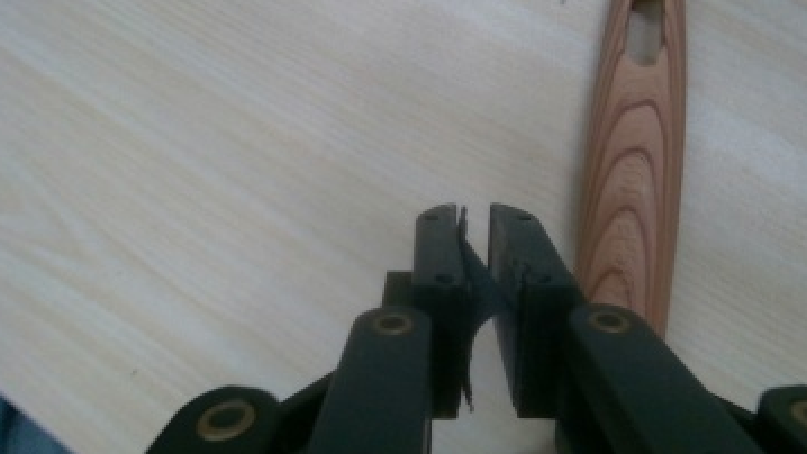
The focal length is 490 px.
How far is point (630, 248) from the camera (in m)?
0.129
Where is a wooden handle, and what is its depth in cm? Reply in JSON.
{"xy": [637, 131], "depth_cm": 13.0}
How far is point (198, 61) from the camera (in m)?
0.160
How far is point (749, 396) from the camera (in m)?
0.135
